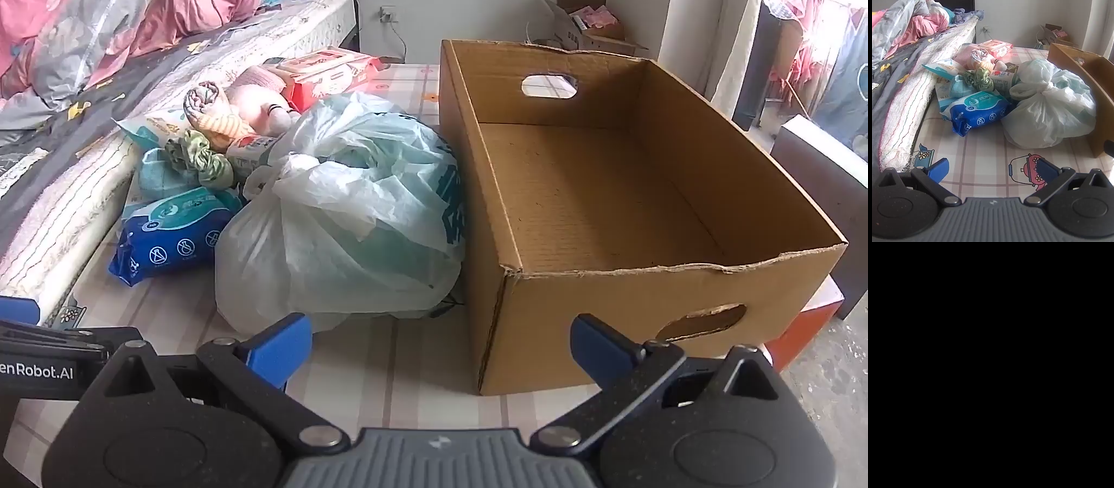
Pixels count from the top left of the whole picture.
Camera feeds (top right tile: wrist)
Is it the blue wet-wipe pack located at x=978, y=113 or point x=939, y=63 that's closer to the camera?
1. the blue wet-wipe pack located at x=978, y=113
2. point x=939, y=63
1.
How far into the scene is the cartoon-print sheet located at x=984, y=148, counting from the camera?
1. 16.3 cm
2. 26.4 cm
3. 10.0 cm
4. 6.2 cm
2.
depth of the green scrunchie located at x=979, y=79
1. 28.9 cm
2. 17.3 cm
1.
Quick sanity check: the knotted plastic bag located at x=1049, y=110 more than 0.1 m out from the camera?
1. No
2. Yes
2.
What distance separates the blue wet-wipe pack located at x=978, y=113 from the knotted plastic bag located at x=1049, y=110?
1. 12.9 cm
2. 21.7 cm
1.
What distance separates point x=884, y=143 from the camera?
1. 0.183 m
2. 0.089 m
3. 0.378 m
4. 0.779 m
1.
